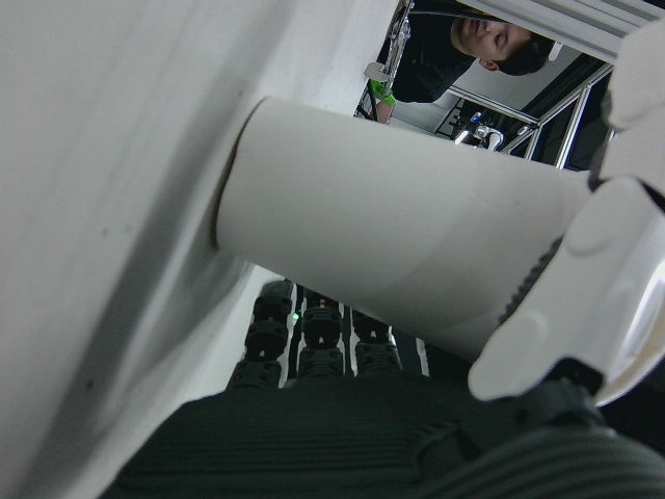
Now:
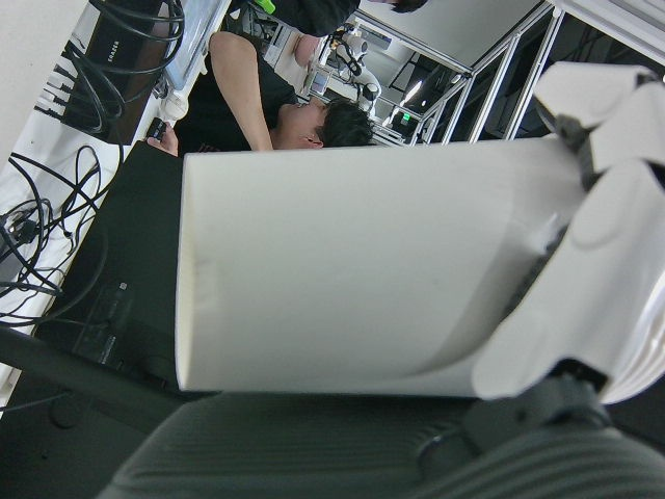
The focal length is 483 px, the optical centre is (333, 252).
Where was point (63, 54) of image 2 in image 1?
hidden
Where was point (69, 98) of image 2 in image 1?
hidden
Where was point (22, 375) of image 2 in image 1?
hidden
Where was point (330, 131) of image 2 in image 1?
hidden
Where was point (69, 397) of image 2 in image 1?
out of view
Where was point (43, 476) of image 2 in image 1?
out of view
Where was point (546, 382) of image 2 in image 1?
on the gripper
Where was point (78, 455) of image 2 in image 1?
out of view
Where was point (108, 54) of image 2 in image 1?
hidden
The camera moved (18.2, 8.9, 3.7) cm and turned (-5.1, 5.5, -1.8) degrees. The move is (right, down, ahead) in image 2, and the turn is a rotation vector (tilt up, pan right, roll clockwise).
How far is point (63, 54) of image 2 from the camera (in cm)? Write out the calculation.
In image 1: hidden, so can't triangulate
Depth ≈ 44.5 cm
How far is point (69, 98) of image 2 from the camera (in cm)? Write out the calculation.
In image 1: hidden, so can't triangulate
Depth ≈ 57.1 cm
